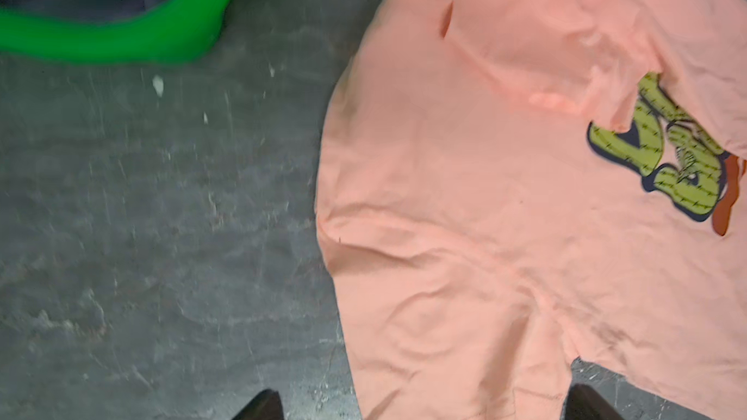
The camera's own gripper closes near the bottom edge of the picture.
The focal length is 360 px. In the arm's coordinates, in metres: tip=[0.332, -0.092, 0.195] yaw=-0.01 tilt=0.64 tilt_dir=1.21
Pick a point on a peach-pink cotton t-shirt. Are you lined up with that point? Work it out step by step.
Peach-pink cotton t-shirt: pixel (606, 185)
Where the gripper would land if lowered straight down: (362, 314)
Error right in the picture ≈ 0.211 m
Error up in the picture ≈ 0.096 m
Picture right, in the arm's axes = (cos(yaw), sin(yaw)) = (cos(-0.01), sin(-0.01)) = (1.000, -0.010)
Picture up, in the arm's axes = (-sin(yaw), cos(yaw)) = (0.010, 1.000)
Move = error right * picture right + error up * picture up = 0.211 * (1.000, -0.010) + 0.096 * (0.010, 1.000) = (0.212, 0.094) m
Target = tip + move = (0.332, -0.092) + (0.212, 0.094) = (0.544, 0.002) m
Length of the move = sqrt(0.212^2 + 0.094^2) = 0.232 m
Lined up (within 0.02 m)? 0.232 >= 0.02, so no
